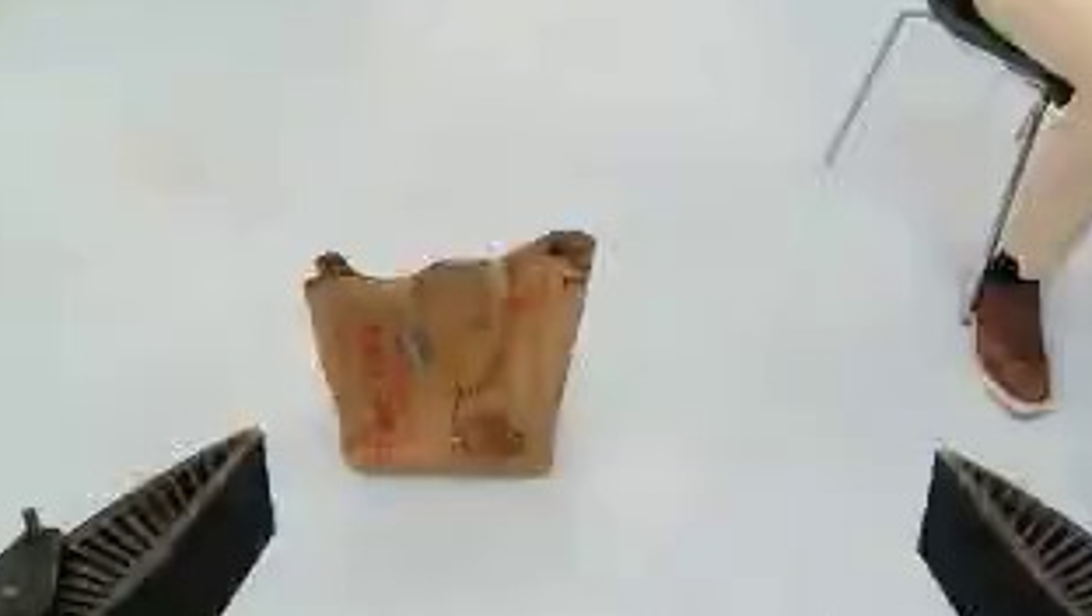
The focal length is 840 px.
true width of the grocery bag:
30.7 cm
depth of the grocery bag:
103.8 cm
